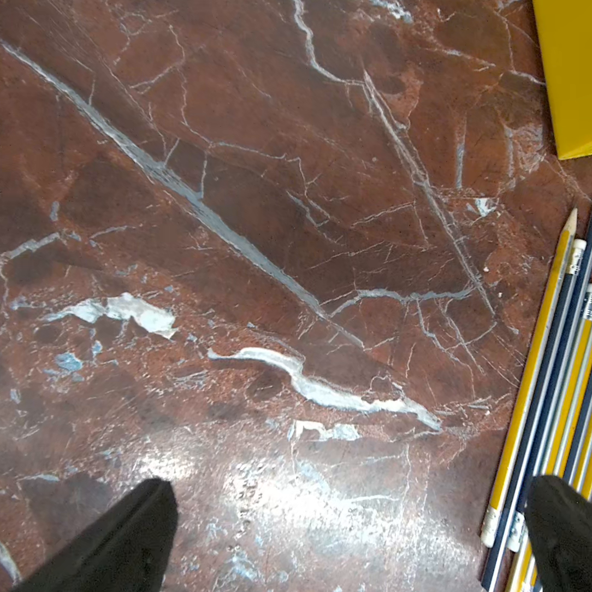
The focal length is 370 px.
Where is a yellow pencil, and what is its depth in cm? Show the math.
Position in the image: (543, 325)
Endpoints: (485, 545), (573, 209)
Apparent size = √((573 - 485)² + (545 - 209)²) = 347 px
Physical size ≈ 18.2 cm
Distance = focal length × physical size / apparent size = 370 × 18.2 / 347 = 19.4 cm
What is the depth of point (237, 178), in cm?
18.1
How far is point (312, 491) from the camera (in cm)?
18.8
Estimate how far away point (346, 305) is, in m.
0.19
